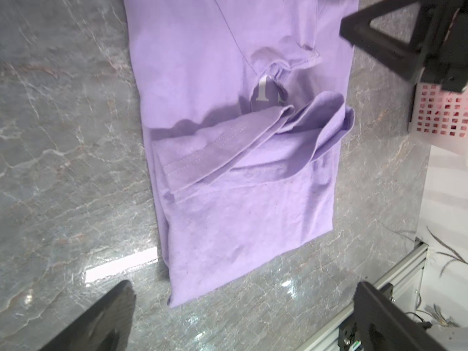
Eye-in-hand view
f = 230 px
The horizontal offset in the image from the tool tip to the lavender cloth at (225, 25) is 1.4 cm to the left.
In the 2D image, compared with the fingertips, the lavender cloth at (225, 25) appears higher.
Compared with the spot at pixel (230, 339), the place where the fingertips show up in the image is higher.
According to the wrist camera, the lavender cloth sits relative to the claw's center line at 10.1 cm up.
